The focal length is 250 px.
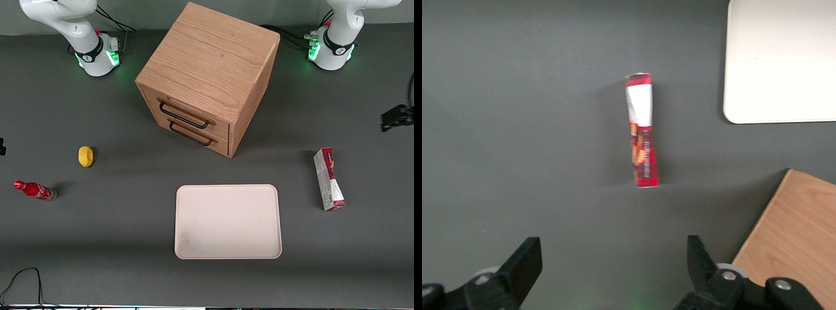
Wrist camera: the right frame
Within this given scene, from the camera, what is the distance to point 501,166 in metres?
0.575

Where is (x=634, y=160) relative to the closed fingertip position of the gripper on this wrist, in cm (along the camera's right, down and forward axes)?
(1.9, -4.9, 41.0)

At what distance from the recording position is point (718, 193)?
595 mm

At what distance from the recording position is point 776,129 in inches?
22.09

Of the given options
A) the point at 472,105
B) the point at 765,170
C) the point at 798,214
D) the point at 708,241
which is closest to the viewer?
the point at 798,214

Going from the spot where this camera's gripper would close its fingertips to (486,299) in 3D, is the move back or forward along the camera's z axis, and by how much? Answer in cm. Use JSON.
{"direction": "back", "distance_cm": 7.4}

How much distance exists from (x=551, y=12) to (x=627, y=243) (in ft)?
1.776

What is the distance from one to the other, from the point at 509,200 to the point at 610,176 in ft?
0.819

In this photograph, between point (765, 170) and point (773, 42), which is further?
point (765, 170)

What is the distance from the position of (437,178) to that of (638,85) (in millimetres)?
516

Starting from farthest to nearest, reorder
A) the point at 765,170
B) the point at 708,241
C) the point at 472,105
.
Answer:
the point at 708,241, the point at 765,170, the point at 472,105

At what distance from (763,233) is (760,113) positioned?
273 millimetres

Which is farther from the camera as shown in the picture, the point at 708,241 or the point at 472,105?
the point at 708,241

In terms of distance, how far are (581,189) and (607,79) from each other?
0.835 feet

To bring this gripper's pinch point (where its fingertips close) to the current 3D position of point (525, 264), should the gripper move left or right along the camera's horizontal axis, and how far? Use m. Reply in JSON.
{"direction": "left", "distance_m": 0.041}

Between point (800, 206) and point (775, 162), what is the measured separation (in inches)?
4.53

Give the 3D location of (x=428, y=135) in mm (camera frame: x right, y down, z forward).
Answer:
(-453, -50, 557)

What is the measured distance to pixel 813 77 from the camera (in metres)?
0.534

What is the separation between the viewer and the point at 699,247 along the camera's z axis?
13.0 centimetres

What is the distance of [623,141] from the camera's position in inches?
22.24

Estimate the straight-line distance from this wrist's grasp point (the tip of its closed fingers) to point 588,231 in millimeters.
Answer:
478

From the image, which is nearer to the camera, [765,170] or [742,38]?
[742,38]

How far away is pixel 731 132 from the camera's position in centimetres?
56.1

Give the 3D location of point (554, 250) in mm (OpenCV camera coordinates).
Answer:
(-192, 231, 626)

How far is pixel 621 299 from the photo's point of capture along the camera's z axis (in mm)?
662

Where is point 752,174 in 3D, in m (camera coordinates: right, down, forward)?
(0.284, 0.037, 0.585)

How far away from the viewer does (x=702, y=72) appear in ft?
1.743
